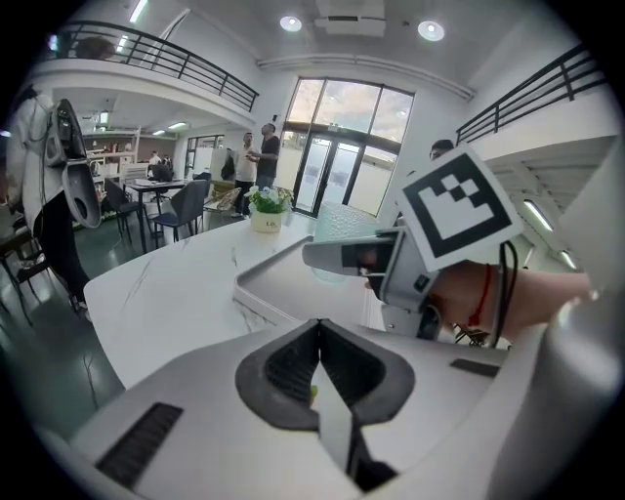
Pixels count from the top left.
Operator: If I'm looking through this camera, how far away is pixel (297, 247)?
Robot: approx. 0.48 m
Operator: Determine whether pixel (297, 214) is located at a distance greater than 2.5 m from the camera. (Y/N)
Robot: Y
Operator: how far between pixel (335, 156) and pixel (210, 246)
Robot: approx. 4.32 m
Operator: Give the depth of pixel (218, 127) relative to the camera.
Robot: approx. 3.73 m
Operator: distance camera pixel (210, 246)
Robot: approx. 0.37 m
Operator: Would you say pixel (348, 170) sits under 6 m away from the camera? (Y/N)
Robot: Y
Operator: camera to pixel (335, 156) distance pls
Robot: approx. 3.71 m
